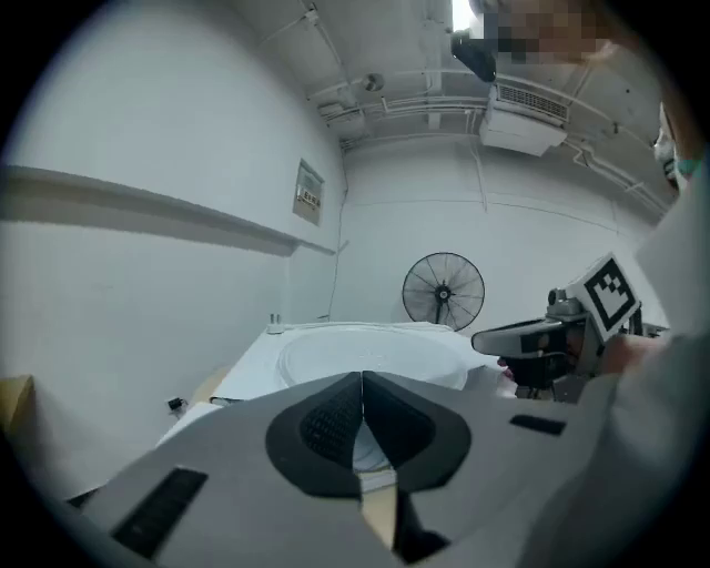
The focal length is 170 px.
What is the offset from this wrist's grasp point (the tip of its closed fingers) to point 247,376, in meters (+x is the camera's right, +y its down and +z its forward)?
(-0.138, 0.053, 0.055)

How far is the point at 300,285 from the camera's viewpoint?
1.542 m

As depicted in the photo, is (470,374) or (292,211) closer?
(470,374)

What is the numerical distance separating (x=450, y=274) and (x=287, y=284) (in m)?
1.535

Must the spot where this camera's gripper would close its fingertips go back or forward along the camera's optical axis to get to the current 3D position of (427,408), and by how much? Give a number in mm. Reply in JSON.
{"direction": "back", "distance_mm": 49}

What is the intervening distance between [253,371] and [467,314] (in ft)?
5.662

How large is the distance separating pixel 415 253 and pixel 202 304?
6.253 ft

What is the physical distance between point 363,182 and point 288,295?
1688 millimetres

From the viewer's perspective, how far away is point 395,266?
6.060 feet

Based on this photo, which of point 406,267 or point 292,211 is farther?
point 406,267

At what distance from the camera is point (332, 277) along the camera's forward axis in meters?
2.005

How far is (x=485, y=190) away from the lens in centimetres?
149.5

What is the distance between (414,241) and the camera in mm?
1785

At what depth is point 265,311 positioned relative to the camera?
49.41 inches

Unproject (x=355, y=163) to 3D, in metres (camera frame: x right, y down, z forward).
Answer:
(-0.021, -1.706, 2.004)

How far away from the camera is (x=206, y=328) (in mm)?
796

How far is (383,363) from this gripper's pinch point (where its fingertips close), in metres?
0.136

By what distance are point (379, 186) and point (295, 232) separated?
1.268 metres

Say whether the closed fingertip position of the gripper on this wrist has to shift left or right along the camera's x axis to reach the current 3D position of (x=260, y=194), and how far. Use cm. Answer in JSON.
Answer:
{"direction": "left", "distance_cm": 65.9}

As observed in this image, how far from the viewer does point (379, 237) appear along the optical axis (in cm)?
191.1

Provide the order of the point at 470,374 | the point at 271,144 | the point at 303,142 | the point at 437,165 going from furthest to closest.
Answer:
1. the point at 437,165
2. the point at 303,142
3. the point at 271,144
4. the point at 470,374

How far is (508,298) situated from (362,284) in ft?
5.480

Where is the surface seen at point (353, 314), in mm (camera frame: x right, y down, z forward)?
(-45, 326, 1981)

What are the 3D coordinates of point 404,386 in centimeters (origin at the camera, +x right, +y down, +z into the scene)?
(2.5, 5.3, 8.0)

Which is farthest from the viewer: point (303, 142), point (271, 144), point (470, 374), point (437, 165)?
point (437, 165)

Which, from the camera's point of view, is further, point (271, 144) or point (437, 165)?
point (437, 165)

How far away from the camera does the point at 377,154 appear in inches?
74.66
